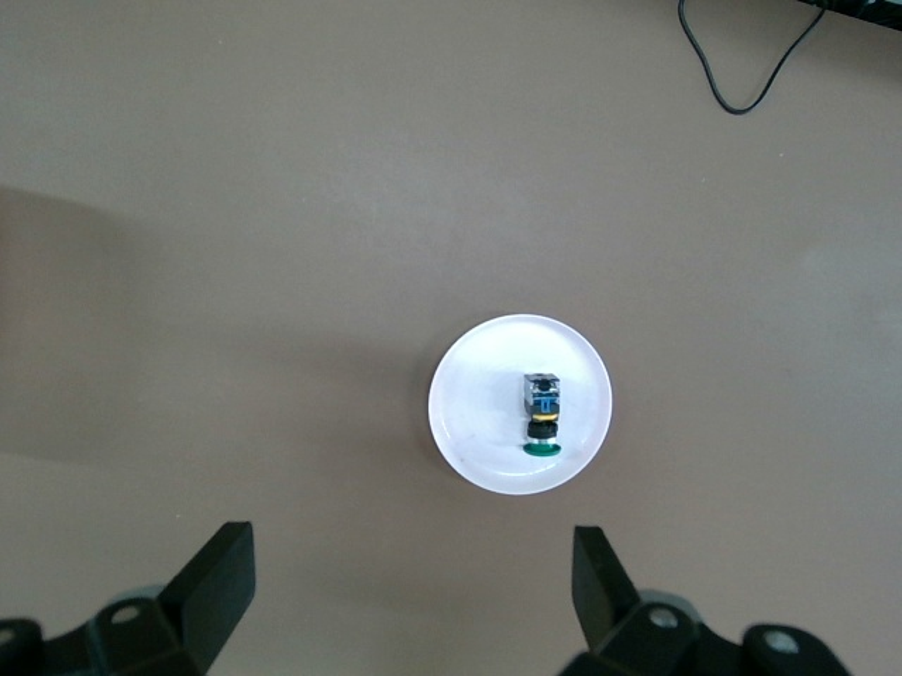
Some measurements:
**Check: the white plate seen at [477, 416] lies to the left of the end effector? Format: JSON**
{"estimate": false}

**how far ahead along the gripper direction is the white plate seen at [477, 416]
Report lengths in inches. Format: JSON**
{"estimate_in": 15.2}

